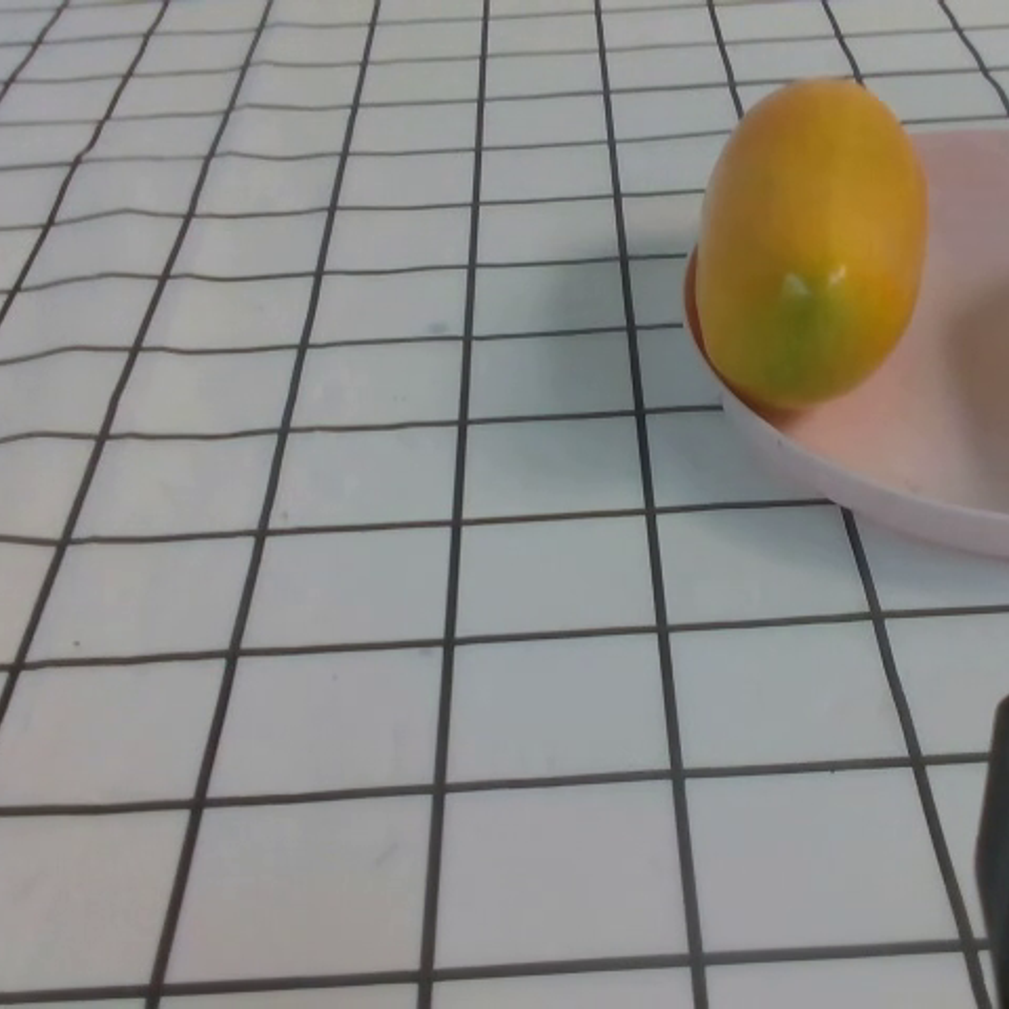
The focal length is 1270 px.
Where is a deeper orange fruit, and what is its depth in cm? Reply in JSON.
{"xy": [812, 236], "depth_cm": 28.8}
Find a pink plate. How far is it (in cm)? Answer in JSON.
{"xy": [980, 442], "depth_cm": 32.1}
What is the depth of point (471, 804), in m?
0.26
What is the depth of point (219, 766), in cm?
26.7
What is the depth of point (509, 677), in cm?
27.9
